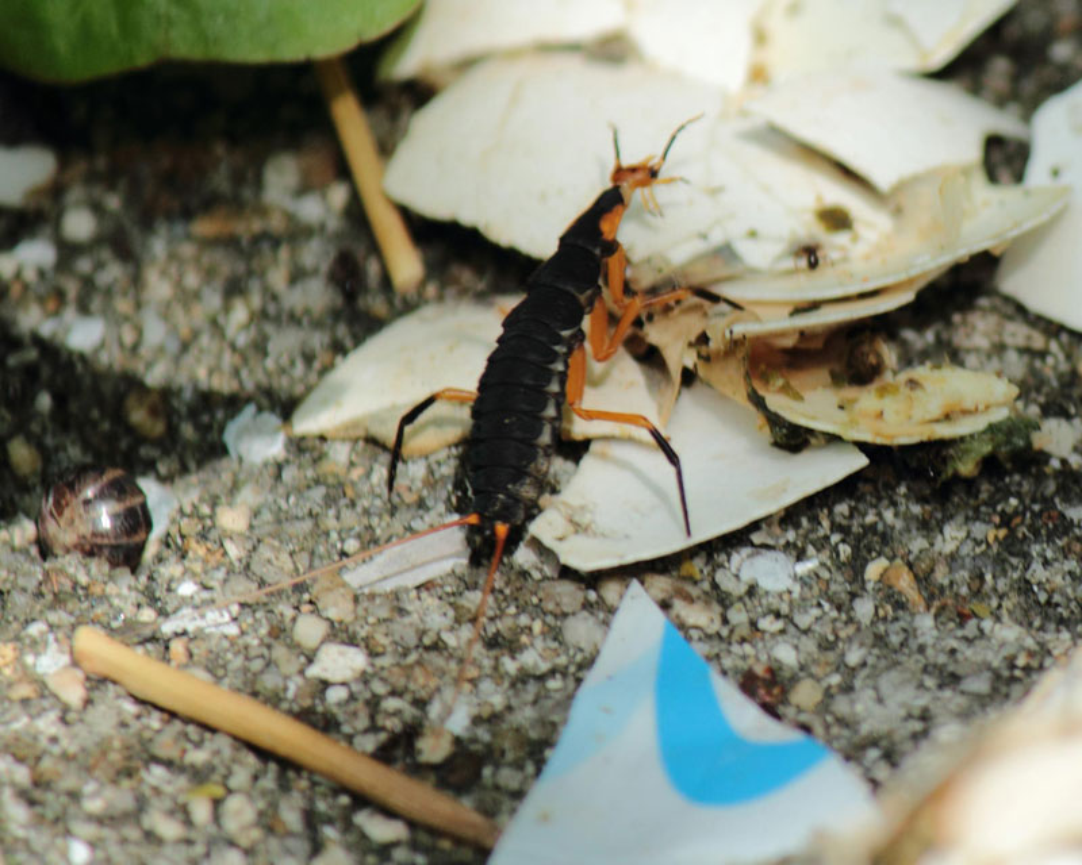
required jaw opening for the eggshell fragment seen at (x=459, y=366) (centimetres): 0.6
